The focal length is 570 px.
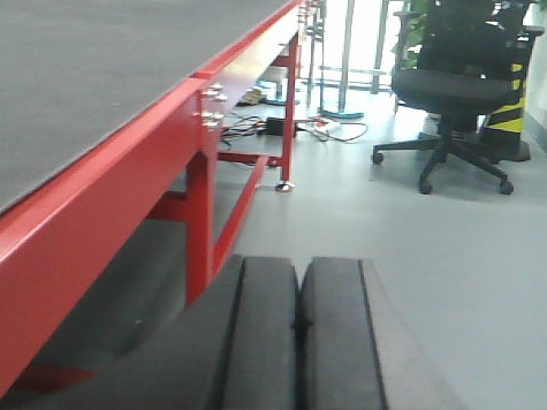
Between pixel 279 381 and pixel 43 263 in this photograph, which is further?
pixel 43 263

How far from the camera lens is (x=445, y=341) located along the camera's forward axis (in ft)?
5.015

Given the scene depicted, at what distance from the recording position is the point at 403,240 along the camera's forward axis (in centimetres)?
201.9

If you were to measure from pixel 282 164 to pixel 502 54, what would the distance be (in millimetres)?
1127

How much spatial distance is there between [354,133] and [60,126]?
2.633 m

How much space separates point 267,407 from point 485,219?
227.6 centimetres

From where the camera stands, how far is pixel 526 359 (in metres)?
1.476

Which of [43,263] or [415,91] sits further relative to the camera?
[415,91]

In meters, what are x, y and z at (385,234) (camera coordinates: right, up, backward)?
(0.407, -0.106, -2.051)

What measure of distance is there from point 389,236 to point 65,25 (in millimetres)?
1440

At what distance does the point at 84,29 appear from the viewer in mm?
857

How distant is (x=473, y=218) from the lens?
220.7cm

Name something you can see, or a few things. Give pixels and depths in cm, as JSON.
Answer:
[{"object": "table", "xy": [70, 212], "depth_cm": 44.2}]

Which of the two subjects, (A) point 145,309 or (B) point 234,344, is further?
(A) point 145,309

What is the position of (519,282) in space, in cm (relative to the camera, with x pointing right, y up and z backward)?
(78.4, -24.6, -180.0)

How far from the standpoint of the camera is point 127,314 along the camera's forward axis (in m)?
1.577

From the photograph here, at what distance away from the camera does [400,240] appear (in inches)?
79.45

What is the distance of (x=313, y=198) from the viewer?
91.06 inches
